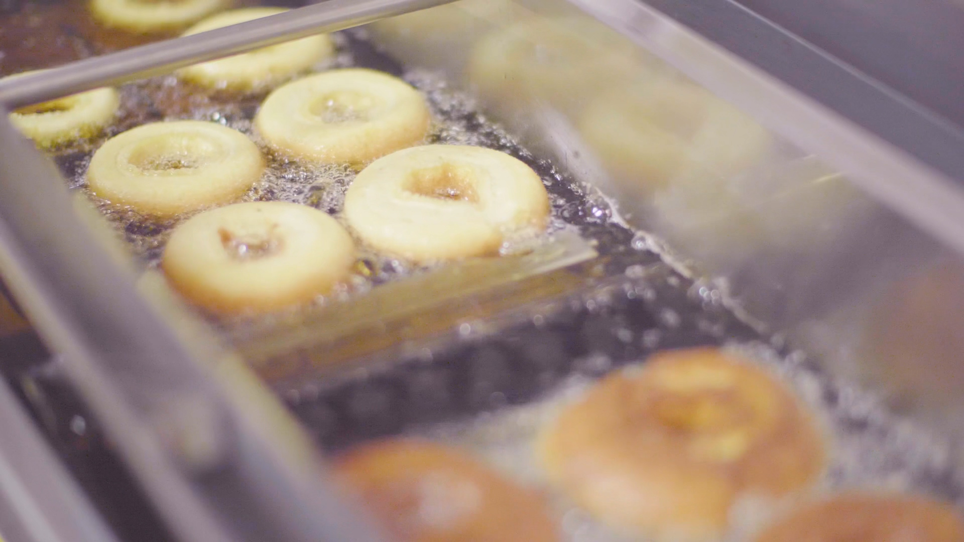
Where along the depth axis is the donut located at [681, 444], counting from the camera, in centimetres? Format: JSON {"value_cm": 34.6}
How long is the donut located at [681, 444] in actual size, in centimetres? Format: JSON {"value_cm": 8.3}
